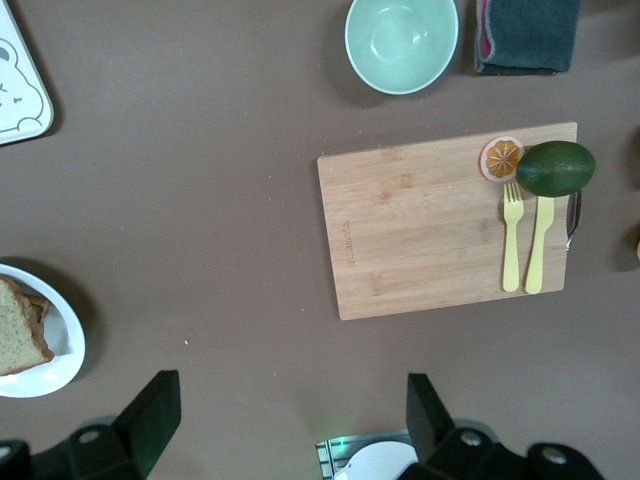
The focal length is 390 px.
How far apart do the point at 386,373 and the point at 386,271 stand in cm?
18.3

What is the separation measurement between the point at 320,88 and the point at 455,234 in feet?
0.856

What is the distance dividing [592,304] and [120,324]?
0.713 meters

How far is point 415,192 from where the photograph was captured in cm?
50.5

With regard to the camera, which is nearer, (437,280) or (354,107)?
(354,107)

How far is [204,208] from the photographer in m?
0.521

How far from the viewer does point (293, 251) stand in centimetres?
54.4

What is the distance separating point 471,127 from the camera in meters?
0.491

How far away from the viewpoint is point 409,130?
1.611 feet

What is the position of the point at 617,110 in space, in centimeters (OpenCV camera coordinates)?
(37.5, -16.7, 48.6)

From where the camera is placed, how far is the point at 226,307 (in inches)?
22.49

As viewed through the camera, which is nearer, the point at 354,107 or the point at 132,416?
the point at 132,416

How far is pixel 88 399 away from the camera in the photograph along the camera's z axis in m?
0.623

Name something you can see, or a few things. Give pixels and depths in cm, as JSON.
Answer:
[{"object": "pale wooden cutting board", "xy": [421, 230], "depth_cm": 52.3}, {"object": "avocado", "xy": [557, 167], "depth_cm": 43.6}]

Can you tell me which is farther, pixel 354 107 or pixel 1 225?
pixel 1 225

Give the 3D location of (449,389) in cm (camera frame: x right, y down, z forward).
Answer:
(20.7, 24.1, 62.7)

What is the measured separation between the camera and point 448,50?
416 millimetres

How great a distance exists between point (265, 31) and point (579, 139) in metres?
0.419
